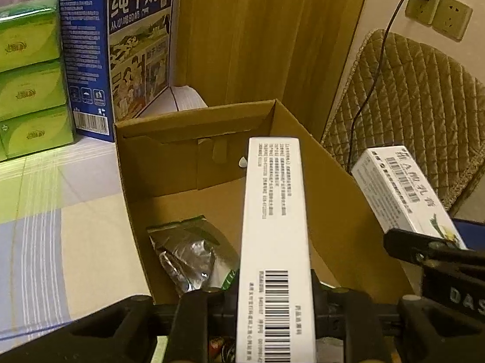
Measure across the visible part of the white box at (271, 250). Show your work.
Physical span ≈ 2.4 cm
Endpoints: (241, 250), (308, 250)
Span in pixels = 308 - 241 = 67 px
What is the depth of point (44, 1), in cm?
31.1
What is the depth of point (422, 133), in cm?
66.9
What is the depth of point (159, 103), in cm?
59.8
